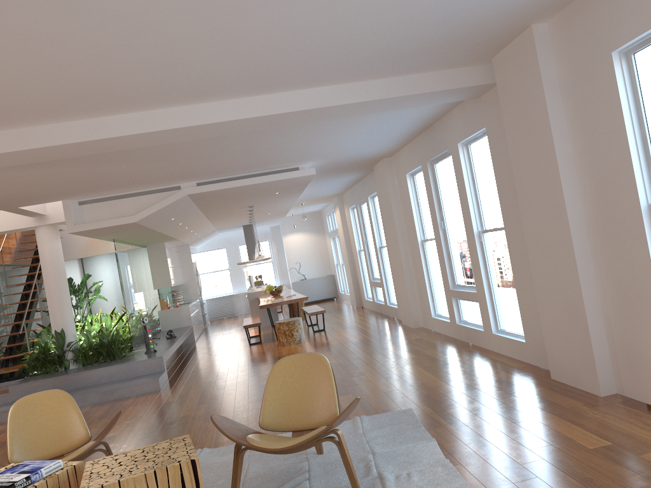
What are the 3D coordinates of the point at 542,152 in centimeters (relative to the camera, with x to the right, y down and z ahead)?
(167, -70, 434)

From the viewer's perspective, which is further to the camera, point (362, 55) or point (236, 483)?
point (362, 55)

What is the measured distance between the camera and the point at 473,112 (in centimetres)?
568

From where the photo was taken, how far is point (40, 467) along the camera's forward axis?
2.92 meters

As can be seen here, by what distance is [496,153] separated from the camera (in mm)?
5369

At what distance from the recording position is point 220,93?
14.7ft

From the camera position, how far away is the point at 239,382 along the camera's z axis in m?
7.07

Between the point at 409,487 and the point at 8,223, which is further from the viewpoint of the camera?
the point at 8,223

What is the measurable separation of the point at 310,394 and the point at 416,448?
793mm

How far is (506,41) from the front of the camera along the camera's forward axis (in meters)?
4.47

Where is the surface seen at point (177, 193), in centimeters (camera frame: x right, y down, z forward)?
(-202, -69, 767)

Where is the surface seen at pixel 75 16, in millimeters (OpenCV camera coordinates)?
(-1259, -1150, 2844)

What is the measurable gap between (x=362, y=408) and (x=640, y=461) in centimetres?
237

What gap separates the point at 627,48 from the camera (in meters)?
3.52

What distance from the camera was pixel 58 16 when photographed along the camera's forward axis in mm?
2820

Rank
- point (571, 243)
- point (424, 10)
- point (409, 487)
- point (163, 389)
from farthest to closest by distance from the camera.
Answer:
point (163, 389)
point (571, 243)
point (424, 10)
point (409, 487)

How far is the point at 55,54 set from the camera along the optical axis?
128 inches

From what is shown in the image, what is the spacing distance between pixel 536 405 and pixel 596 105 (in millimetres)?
2197

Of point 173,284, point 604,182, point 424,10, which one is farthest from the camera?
point 173,284

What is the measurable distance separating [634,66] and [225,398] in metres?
5.02

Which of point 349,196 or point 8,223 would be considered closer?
point 8,223

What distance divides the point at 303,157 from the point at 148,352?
3.91 metres

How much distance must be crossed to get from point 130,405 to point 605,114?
5987 millimetres
